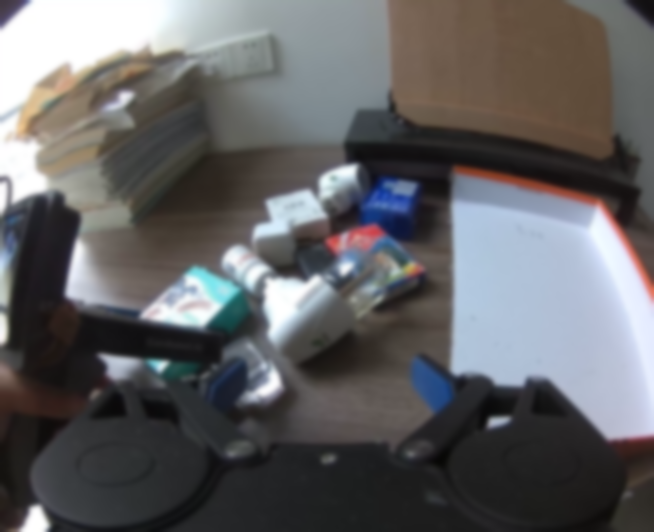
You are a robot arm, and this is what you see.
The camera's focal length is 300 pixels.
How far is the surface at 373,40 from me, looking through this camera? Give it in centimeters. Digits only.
40.8
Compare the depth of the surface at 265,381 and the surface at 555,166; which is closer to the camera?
surface at 265,381
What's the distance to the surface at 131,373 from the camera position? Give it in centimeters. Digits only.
23.0
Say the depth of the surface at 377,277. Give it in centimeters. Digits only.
23.4
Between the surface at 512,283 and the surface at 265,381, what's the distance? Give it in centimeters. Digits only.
24.5
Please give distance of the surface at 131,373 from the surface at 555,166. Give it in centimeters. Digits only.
55.6
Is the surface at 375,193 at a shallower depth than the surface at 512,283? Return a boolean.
False
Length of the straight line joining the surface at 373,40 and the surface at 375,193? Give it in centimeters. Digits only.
33.8
